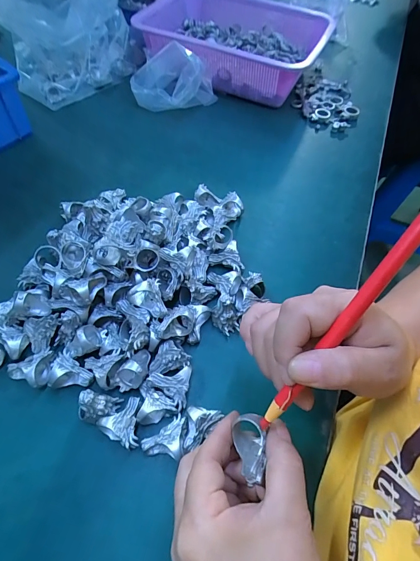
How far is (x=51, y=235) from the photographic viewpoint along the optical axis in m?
0.34

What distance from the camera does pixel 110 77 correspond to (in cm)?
56.1

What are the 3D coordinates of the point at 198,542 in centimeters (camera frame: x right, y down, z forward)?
(-0.6, 12.6, 15.5)

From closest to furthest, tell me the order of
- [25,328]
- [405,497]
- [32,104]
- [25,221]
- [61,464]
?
[405,497] → [61,464] → [25,328] → [25,221] → [32,104]

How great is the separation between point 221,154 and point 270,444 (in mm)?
405

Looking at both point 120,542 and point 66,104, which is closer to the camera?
point 120,542

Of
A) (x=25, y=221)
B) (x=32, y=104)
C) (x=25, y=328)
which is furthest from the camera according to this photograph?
(x=32, y=104)

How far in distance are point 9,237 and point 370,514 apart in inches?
16.83

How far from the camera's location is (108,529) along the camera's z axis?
9.26 inches

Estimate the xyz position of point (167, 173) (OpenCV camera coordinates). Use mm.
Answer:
(-60, -150, 453)

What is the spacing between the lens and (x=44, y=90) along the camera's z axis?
51.7cm

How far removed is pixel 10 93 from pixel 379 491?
564 millimetres

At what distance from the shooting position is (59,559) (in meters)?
0.22

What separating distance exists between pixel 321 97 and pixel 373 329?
0.48 m

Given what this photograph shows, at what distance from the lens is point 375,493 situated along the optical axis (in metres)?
0.18

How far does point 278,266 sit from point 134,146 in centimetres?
28.6

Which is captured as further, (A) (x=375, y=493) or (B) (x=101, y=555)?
(B) (x=101, y=555)

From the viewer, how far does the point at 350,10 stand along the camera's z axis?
55.2cm

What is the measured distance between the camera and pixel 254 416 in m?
0.20

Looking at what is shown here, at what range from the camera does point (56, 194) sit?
1.358ft

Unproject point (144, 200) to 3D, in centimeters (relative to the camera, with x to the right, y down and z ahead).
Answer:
(-7.5, -9.1, 36.7)

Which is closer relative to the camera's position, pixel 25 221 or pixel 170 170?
pixel 25 221

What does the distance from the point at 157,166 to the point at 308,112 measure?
0.848 feet
